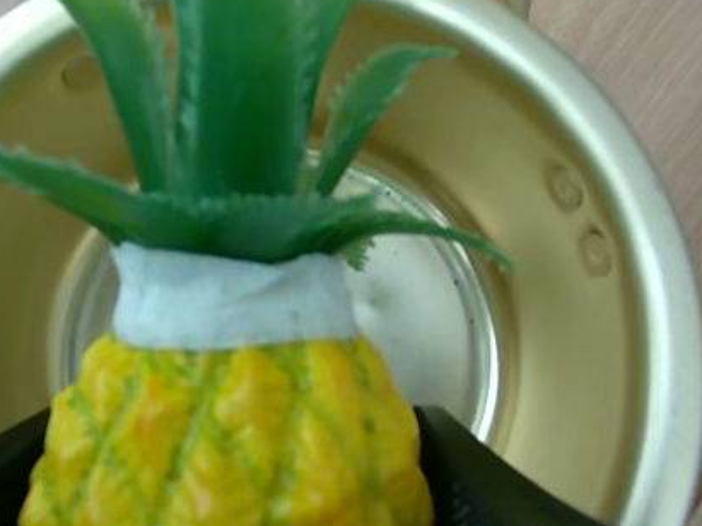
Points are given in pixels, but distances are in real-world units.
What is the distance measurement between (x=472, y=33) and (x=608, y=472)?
0.089m

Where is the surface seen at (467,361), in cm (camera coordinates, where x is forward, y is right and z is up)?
(18.6, 3.2, -2.7)

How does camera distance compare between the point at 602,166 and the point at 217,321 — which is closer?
the point at 217,321

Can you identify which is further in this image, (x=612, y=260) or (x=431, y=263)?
(x=431, y=263)

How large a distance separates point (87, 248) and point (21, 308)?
0.024 metres

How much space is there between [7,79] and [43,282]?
0.197ft

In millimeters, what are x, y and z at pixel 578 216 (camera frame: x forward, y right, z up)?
(140, 47, 10)

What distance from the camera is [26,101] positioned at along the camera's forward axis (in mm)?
135

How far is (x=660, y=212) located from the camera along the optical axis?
4.92 inches

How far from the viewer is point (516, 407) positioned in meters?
0.178

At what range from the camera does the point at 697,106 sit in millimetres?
213

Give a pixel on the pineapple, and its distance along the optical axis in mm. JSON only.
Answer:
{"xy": [226, 482], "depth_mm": 74}

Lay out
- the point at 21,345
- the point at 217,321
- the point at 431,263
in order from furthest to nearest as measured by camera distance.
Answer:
1. the point at 431,263
2. the point at 21,345
3. the point at 217,321

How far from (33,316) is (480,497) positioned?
0.433ft

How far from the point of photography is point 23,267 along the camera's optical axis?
162mm

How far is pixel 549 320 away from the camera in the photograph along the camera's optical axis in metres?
0.161

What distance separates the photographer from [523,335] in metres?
0.174

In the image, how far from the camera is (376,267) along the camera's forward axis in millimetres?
193
